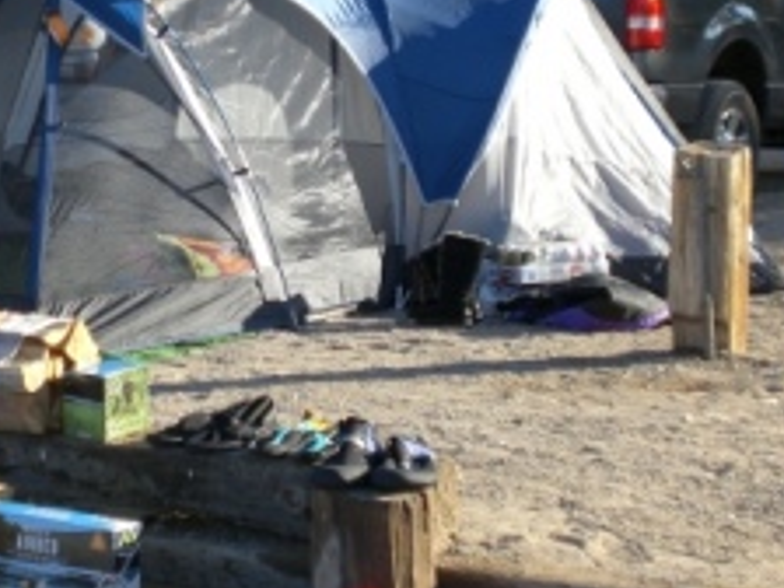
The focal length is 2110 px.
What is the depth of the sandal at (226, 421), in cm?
566.0
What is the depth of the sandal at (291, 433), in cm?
561.3
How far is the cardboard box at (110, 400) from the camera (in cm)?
569.5
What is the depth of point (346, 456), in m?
5.369
